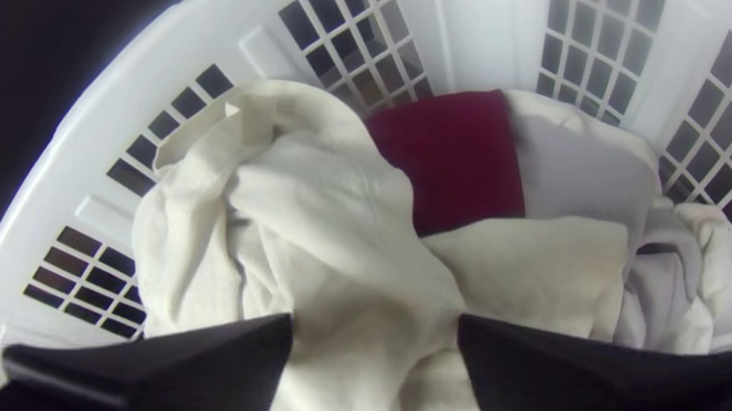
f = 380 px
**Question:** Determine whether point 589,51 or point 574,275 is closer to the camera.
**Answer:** point 574,275

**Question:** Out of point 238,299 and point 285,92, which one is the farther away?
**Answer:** point 285,92

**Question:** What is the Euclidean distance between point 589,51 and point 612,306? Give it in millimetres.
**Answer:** about 187 millimeters

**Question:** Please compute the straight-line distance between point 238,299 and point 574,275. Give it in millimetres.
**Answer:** about 131 millimeters

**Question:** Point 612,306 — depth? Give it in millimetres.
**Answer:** about 135 millimeters

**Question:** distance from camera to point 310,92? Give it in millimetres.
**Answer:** about 218 millimeters

